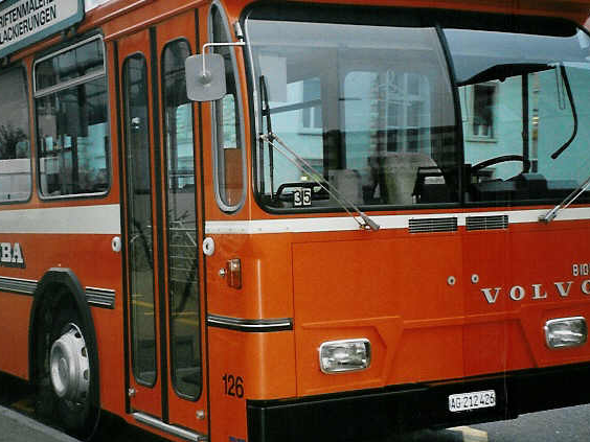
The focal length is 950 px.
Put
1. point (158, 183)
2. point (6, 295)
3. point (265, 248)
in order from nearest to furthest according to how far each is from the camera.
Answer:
point (265, 248) < point (158, 183) < point (6, 295)

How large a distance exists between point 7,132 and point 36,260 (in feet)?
3.91

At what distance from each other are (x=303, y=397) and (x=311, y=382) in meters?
0.08

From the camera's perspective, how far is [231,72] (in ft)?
15.4

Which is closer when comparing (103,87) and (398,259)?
(398,259)

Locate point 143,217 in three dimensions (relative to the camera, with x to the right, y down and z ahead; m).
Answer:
(-0.91, -0.02, 5.66)

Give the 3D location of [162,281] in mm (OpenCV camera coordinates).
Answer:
(-765, 351, 5469)

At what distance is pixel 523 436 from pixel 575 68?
9.05ft

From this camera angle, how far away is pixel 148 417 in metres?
5.62

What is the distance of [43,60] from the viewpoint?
22.6 feet

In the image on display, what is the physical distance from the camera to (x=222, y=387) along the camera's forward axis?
15.9 feet

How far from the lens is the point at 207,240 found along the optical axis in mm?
4913

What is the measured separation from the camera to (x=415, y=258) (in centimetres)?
496

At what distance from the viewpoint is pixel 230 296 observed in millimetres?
4755

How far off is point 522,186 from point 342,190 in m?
1.10

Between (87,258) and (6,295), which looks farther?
(6,295)

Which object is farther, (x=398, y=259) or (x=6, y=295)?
(x=6, y=295)

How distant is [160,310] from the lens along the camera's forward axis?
548 centimetres

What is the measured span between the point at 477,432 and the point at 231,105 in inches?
136

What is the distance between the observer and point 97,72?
6.13m

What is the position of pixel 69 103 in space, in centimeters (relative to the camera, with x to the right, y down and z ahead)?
(-157, -82, 655)

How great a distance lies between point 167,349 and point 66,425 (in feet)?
5.77

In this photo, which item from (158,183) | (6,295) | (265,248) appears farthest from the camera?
(6,295)
